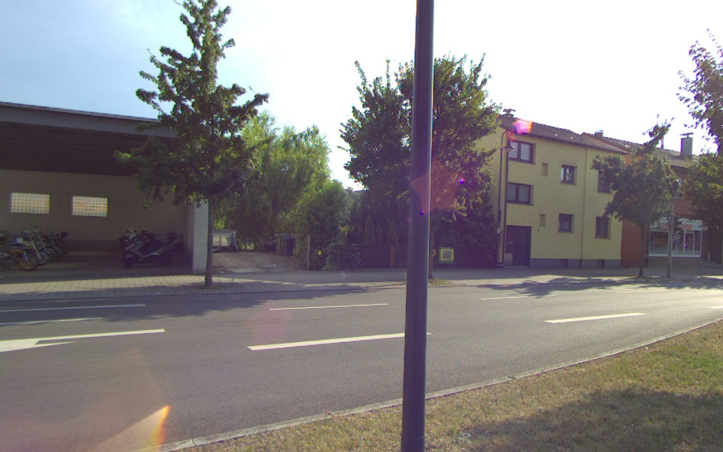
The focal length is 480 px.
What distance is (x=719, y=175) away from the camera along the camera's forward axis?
23.8 ft

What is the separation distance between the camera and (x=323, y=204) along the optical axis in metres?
25.8

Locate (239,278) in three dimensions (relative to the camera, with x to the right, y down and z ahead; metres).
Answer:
(-3.93, 1.63, 15.57)

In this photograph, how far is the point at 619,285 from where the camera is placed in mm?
16930

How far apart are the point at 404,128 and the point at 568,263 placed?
2760cm

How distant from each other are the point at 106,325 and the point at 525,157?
2316 cm

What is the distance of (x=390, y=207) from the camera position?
27.5 meters

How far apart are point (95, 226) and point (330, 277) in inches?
916

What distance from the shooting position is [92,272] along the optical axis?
52.4 feet

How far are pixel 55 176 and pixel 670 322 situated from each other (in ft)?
115

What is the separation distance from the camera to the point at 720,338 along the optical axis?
684cm

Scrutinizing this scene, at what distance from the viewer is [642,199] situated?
23355mm

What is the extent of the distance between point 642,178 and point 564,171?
6.08 m

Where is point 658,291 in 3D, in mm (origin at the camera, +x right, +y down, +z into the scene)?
(9702, 2034, 15249)

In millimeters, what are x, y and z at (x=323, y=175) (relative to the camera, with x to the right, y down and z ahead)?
(-2083, -2682, 26856)

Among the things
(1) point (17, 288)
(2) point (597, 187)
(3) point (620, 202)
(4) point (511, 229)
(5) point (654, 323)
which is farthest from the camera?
(2) point (597, 187)

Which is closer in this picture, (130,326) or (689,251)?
(130,326)

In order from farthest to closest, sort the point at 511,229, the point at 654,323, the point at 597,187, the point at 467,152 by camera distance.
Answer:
1. the point at 597,187
2. the point at 511,229
3. the point at 467,152
4. the point at 654,323

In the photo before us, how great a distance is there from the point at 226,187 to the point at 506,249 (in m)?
16.8

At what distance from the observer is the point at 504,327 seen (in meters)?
8.25

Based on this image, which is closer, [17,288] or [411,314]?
[411,314]

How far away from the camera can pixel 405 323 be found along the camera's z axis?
27.6ft

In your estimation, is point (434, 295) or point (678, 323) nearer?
point (678, 323)
